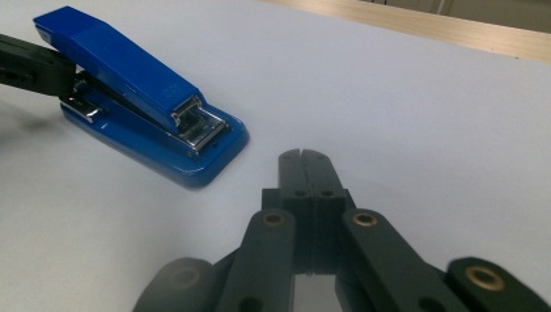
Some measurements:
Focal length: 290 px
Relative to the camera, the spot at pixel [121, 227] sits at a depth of 0.137 meters.
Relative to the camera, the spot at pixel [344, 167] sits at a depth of 0.153 meters.
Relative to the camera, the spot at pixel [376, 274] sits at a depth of 0.051 meters.
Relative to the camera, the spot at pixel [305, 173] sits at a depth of 0.086 meters.
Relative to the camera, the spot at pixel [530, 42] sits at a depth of 0.262 meters.
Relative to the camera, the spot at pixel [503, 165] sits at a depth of 0.147 meters.
